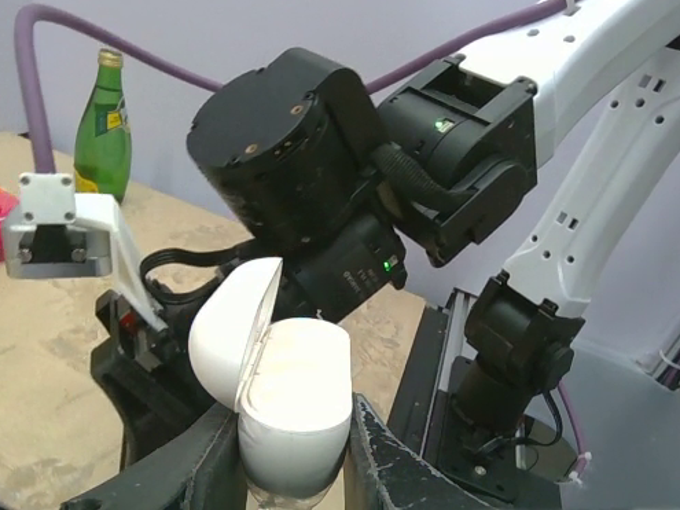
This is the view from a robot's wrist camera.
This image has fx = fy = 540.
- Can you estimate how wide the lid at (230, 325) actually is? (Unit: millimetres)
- 17 millimetres.
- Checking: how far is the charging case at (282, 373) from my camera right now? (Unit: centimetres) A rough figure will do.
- 12 centimetres.
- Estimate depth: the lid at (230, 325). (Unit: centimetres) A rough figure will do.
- 12 centimetres.
